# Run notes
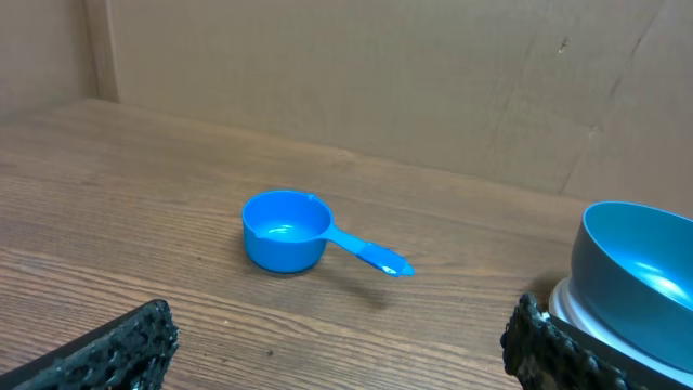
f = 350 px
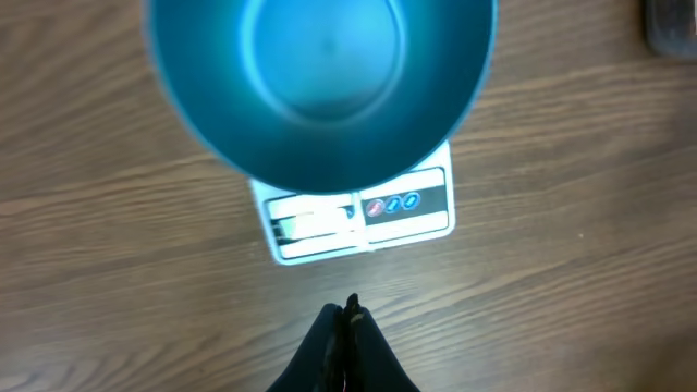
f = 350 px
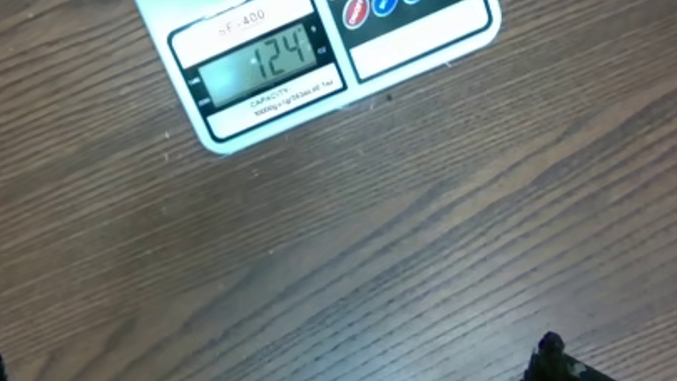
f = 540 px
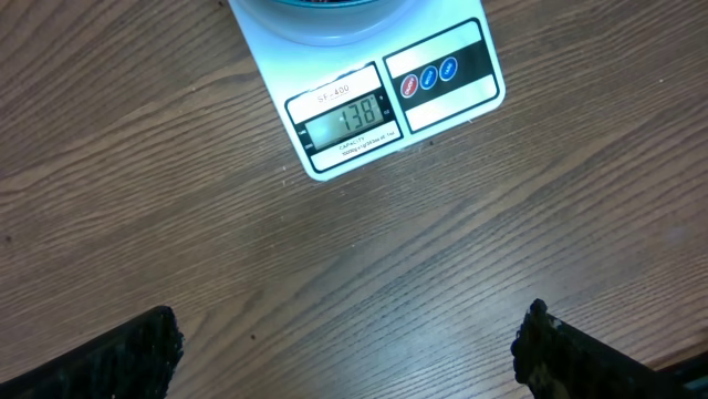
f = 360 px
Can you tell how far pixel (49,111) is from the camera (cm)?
It's about 26.8 cm away.

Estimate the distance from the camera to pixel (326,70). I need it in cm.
Roughly 24.3 cm.

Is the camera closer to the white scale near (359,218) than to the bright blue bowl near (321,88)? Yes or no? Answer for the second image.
no

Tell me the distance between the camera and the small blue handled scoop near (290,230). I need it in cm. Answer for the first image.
The depth is 38.6 cm.

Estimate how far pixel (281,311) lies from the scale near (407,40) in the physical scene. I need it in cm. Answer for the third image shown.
Looks like 15.3 cm.

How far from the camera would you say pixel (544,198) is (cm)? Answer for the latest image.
Its depth is about 28.1 cm.

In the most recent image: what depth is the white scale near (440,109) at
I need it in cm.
It's about 25.4 cm away.

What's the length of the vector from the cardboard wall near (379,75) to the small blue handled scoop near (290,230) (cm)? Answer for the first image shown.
approx 31.1 cm

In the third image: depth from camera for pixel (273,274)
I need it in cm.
Estimated at 28.8 cm.

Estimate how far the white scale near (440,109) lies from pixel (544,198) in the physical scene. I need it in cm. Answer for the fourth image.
Estimated: 11.2 cm.

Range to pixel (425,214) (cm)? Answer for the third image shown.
Looks like 29.1 cm.

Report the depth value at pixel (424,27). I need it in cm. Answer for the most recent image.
Maybe 23.8 cm.

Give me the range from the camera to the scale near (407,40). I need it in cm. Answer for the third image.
It's about 25.8 cm away.

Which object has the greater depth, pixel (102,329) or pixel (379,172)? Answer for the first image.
Pixel (379,172) is more distant.

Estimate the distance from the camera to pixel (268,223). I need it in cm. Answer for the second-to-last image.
Pixel (268,223) sits about 28.2 cm away.

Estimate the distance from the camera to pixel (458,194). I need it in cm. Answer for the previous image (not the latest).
Depth: 29.1 cm.

